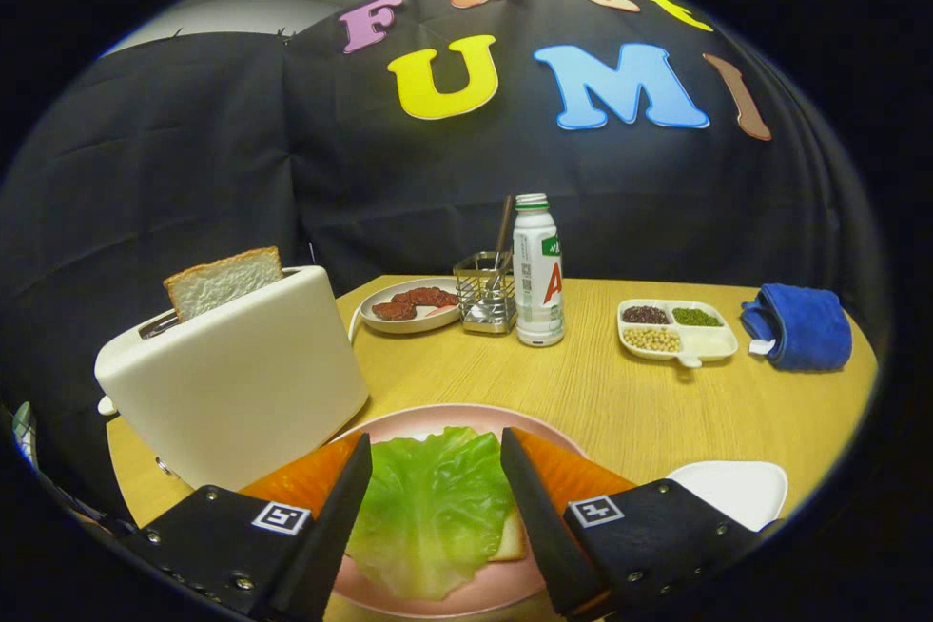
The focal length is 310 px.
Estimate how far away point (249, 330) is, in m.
0.187
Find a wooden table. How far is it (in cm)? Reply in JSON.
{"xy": [636, 405], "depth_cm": 23.3}
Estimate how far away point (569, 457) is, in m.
0.107
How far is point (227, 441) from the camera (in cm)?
16.6
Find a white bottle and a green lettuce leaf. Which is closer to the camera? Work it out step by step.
White bottle: at (537, 272), depth ≈ 33.1 cm
Green lettuce leaf: at (432, 505), depth ≈ 14.8 cm
Compare the depths: 14.8 < 33.1
Closer: green lettuce leaf
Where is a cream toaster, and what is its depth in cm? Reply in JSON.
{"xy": [237, 377], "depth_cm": 17.8}
